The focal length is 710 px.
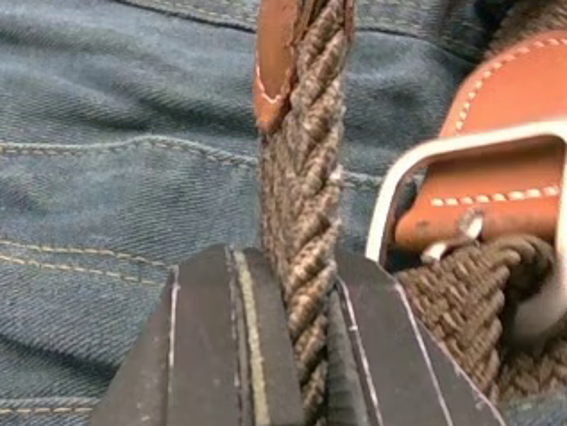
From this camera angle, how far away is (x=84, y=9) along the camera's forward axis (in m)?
0.246

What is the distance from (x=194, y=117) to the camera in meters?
0.199

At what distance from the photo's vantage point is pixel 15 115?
0.706 ft

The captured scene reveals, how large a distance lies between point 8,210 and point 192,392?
0.143m

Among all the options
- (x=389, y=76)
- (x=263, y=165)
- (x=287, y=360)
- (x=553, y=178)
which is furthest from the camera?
(x=389, y=76)

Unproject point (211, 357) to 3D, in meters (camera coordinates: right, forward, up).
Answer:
(-0.007, 0.066, -0.013)

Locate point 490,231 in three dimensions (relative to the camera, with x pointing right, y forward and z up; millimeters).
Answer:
(35, 124, -3)

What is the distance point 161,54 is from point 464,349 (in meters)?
0.155

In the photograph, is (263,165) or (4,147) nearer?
(263,165)

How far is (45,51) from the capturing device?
0.772 ft

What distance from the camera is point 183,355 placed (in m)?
0.065

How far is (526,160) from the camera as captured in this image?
0.131 metres

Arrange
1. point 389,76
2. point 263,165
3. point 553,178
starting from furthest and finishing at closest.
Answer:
point 389,76 → point 553,178 → point 263,165

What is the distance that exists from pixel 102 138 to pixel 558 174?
0.416 feet

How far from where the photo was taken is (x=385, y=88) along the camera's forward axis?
193mm

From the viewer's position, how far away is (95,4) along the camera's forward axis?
0.249m

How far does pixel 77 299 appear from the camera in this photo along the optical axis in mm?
166

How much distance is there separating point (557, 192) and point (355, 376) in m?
0.070

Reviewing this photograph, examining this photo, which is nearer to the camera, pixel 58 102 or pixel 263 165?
pixel 263 165

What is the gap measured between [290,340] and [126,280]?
10.4cm

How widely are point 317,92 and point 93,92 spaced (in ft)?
0.502

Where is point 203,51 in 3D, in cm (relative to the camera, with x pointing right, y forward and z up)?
(-2.5, 22.1, 5.0)
